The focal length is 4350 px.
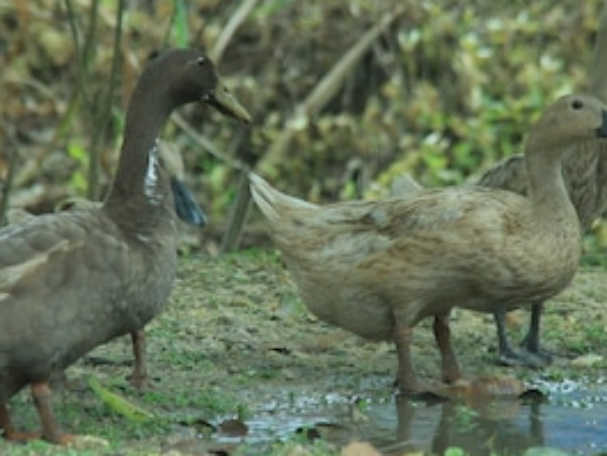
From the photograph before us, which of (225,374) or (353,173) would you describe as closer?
(225,374)

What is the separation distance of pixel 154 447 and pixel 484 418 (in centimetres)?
124

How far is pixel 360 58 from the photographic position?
59.2 ft

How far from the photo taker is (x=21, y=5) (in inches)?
652

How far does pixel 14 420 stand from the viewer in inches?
409

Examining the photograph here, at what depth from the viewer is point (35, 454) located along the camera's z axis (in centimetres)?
920

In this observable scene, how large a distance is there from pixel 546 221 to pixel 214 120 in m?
6.76

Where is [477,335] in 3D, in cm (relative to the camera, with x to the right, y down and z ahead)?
(52, 32, 1288)

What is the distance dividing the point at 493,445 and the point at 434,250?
130 cm

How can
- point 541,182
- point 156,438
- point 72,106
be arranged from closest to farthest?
point 156,438 < point 541,182 < point 72,106

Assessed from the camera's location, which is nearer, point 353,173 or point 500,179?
point 500,179

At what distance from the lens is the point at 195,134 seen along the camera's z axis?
16.9m

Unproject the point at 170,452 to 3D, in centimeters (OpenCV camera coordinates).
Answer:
(-29, 49, 946)

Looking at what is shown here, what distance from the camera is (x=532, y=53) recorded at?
58.0 ft

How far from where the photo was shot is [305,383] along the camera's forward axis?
1139 cm

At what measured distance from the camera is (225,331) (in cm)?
1254

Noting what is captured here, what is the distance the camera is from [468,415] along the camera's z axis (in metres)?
10.6

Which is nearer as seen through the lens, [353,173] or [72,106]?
[72,106]

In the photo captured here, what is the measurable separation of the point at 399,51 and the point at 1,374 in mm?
8588

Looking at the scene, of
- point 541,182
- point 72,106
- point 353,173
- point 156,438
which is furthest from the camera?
point 353,173

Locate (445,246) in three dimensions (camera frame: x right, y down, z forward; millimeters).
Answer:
(363, 47, 11132)

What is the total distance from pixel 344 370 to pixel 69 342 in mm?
2155

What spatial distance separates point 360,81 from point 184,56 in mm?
7072
